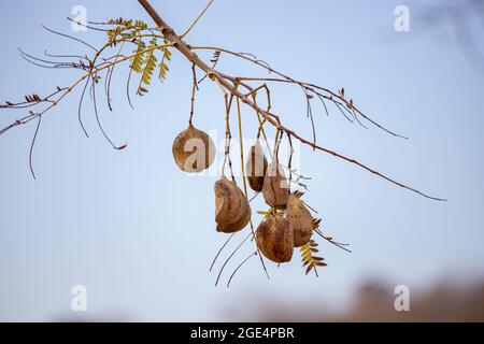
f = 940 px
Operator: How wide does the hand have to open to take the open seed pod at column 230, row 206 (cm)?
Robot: approximately 3.4 cm
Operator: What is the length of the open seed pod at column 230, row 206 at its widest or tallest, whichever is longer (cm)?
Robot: approximately 5.7 cm
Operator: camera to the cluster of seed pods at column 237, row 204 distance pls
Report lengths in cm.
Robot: approximately 96.8 cm
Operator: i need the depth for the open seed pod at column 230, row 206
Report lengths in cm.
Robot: approximately 96.8 cm
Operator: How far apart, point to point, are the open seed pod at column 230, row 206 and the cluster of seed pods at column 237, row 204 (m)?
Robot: approximately 0.007 m
